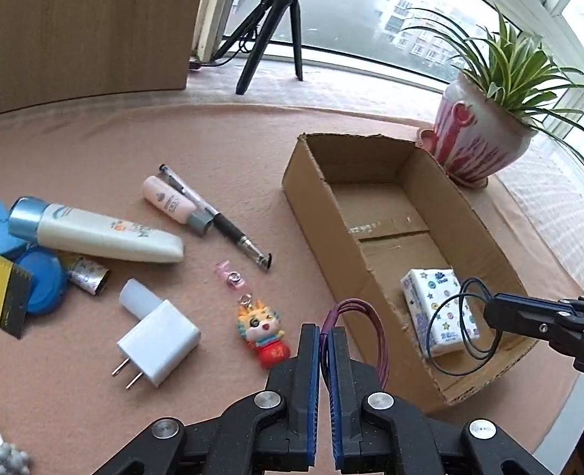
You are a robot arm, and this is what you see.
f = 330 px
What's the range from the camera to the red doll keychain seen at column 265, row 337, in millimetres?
Its depth is about 221mm.
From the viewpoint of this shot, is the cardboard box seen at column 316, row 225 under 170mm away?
no
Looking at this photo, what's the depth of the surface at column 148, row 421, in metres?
I'd estimate 0.173m.
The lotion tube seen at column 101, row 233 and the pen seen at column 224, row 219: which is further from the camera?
the pen
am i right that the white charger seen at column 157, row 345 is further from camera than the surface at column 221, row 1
no
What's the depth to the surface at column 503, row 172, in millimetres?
Looks like 593mm.
